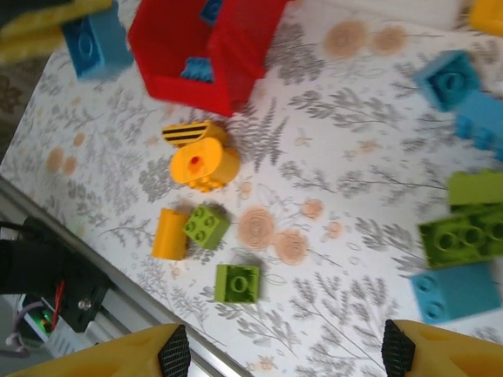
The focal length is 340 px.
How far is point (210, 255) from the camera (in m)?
0.334
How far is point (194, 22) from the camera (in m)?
0.384
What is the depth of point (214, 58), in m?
0.289
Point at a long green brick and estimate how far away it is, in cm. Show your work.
Position in the image: (485, 234)
Edges: (471, 212), (483, 260)
Size in the image = √((483 - 471)² + (260 - 212)²) = 49 px
Physical size ≈ 3.2 cm
Distance = focal length · physical size / size in the image = 340 · 3.2 / 49 = 22.2 cm
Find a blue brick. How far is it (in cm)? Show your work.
Position in the image: (452, 293)
Edges: (450, 268), (462, 317)
Size in the image = √((462 - 450)² + (317 - 268)²) = 50 px
Physical size ≈ 3.0 cm
Distance = focal length · physical size / size in the image = 340 · 3.0 / 50 = 20.4 cm
